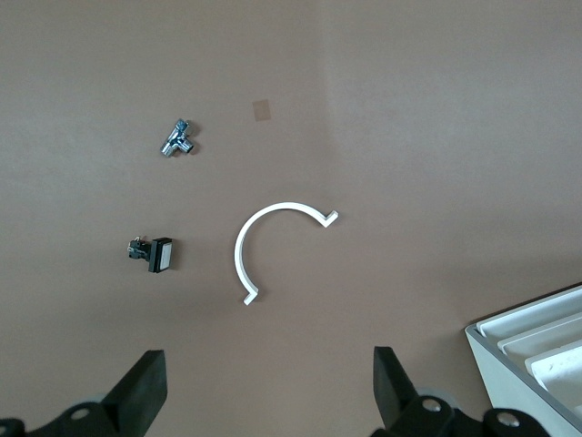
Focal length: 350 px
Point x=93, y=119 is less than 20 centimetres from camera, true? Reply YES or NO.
NO.
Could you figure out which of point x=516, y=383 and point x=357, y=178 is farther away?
Point x=357, y=178.
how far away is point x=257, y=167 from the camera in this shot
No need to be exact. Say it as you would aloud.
Fifty-four centimetres.
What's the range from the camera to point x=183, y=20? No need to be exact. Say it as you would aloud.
Fifty-one centimetres.
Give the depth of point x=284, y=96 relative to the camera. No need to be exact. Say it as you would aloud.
Fifty-three centimetres.
